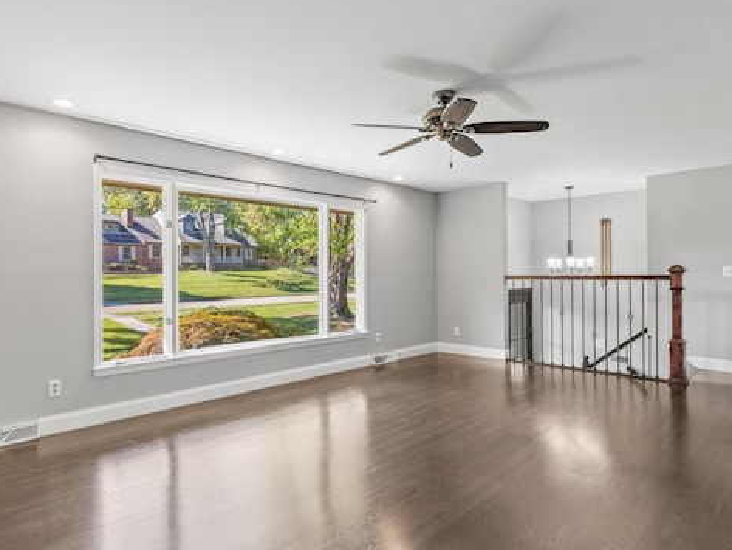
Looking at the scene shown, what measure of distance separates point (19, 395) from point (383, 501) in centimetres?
296

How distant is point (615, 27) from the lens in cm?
253

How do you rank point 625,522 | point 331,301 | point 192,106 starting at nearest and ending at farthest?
point 625,522 < point 192,106 < point 331,301

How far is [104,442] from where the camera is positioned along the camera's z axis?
3.62m

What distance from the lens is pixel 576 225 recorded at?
882 centimetres

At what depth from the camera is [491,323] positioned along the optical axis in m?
6.97

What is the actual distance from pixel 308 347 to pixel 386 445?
2430 mm

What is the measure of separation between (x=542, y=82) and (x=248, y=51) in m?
1.97

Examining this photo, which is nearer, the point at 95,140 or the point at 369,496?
the point at 369,496

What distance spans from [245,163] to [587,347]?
22.6 feet

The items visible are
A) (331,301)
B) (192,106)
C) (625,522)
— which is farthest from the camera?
(331,301)

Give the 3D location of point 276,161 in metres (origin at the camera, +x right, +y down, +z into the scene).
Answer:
(-1.03, -1.30, 5.46)

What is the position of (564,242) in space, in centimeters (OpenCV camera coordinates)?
(372, -61, 898)

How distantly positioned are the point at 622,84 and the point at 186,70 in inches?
116

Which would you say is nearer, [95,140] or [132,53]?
[132,53]

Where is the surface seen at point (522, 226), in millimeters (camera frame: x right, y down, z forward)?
(3013, -928, 9207)

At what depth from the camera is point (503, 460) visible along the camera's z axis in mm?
3240

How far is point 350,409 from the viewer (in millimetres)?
4461

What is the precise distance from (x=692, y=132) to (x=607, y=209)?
4140mm

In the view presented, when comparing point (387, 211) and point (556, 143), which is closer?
point (556, 143)

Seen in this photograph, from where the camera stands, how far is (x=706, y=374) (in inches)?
226

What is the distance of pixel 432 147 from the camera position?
195 inches

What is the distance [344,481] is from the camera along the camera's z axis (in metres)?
2.95
